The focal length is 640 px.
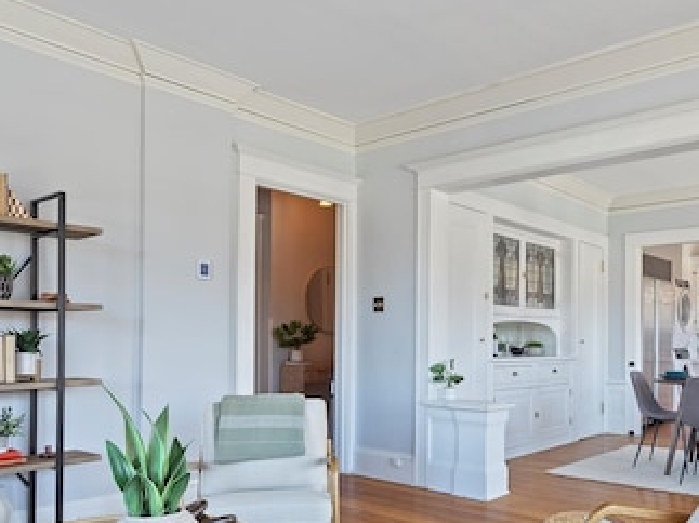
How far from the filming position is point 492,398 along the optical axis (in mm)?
5740

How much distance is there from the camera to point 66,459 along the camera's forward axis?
3529 millimetres

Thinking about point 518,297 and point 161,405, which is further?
point 518,297

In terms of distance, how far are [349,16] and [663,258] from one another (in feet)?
17.7

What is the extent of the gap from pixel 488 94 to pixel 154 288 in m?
2.58

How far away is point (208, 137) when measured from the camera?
4616mm

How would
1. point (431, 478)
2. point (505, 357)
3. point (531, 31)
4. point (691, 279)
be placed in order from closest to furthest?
point (531, 31), point (431, 478), point (505, 357), point (691, 279)

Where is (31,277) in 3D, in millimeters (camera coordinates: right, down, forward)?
(-1700, 115, 3812)

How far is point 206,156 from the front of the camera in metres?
4.59

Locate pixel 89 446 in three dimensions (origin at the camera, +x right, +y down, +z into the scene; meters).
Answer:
(-1.48, 1.09, 3.89)

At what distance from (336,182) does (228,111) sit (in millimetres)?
1009

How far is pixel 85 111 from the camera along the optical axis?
4140 millimetres

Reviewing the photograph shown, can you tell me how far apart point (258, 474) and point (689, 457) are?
11.7 feet

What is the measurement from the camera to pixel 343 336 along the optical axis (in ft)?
17.6

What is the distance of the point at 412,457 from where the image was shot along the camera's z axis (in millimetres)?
4803

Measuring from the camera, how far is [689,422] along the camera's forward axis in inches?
180

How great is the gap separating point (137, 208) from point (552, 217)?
13.4ft

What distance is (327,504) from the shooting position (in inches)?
109

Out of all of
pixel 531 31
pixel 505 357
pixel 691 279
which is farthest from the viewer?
pixel 691 279

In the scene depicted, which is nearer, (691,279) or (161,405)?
(161,405)

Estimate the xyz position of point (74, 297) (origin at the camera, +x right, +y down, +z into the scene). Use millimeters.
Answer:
(-1546, 230, 3966)

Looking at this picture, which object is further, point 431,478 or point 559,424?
point 559,424

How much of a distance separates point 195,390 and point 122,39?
2.17m
